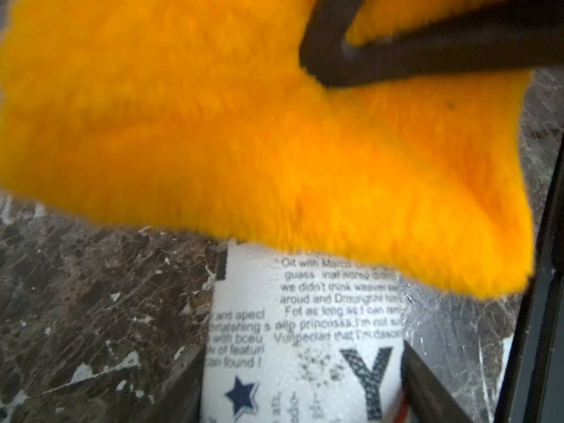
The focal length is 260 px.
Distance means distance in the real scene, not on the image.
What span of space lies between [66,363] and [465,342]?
234mm

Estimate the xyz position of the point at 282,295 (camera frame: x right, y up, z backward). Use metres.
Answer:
(0.001, -0.022, -0.073)

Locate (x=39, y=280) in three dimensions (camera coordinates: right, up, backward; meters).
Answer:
(-0.137, -0.037, -0.161)

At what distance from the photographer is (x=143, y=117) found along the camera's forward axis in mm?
54

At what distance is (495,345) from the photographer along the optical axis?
0.525 feet

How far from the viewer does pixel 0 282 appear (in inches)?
6.29

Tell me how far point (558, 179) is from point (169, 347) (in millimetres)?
339

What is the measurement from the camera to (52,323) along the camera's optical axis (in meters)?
0.153

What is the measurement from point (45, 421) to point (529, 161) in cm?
38.6

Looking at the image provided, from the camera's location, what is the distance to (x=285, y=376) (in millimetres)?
67

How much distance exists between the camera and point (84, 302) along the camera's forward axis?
0.518ft

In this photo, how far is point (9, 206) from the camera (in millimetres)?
176

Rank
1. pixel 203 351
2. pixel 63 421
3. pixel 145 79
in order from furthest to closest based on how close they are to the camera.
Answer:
1. pixel 63 421
2. pixel 203 351
3. pixel 145 79

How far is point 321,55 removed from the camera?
7.3cm

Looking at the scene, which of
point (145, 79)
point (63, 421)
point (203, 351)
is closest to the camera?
point (145, 79)

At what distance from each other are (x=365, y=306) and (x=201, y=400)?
0.049 metres

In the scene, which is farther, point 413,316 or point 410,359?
point 413,316

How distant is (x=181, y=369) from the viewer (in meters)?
0.147

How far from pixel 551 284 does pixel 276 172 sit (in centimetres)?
24.8

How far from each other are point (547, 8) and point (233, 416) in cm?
10.8

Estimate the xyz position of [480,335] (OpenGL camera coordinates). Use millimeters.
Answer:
(134, -78, -162)

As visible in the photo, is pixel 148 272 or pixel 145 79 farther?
pixel 148 272
